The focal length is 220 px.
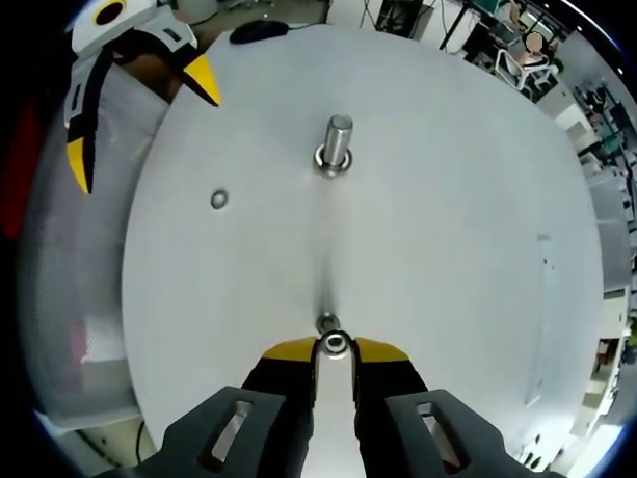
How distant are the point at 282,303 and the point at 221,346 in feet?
0.23

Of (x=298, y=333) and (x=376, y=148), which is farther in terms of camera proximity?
(x=376, y=148)

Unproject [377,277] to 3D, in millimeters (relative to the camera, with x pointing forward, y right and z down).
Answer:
(190, 53, 35)

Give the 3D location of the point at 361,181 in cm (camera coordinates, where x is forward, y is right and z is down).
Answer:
(20.9, 4.2, -5.7)

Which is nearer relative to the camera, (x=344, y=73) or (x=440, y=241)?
(x=440, y=241)

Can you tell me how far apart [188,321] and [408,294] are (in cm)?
20.9

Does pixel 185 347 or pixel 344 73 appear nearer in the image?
pixel 185 347

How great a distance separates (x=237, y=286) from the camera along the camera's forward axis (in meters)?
0.18

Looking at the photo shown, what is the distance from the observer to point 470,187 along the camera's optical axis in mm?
219

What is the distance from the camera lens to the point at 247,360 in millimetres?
168

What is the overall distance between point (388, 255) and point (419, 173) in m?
0.10

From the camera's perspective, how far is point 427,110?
0.794 feet

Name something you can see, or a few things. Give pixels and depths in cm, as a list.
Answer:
- small washer (336, 343): 11.5 cm

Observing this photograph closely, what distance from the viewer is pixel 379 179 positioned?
0.21 metres

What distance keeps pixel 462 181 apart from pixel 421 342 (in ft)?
0.63

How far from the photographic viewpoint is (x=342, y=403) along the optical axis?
162 mm

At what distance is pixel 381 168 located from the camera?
21.4 centimetres

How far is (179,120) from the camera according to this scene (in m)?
0.22
